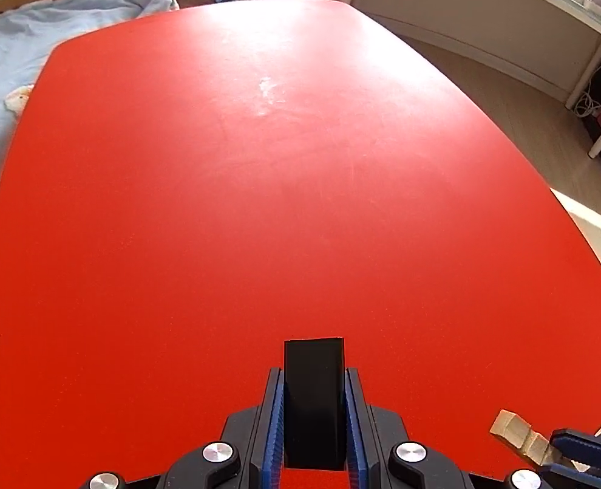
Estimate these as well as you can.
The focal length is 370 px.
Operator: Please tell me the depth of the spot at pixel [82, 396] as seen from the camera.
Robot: About 17.6 centimeters.
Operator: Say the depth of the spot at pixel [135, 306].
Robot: About 21.3 centimeters.
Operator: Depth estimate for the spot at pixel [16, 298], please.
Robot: About 20.5 centimeters.
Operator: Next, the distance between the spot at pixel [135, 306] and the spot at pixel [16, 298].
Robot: About 9.9 centimeters.
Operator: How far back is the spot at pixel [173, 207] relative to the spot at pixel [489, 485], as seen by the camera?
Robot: About 19.8 centimeters.
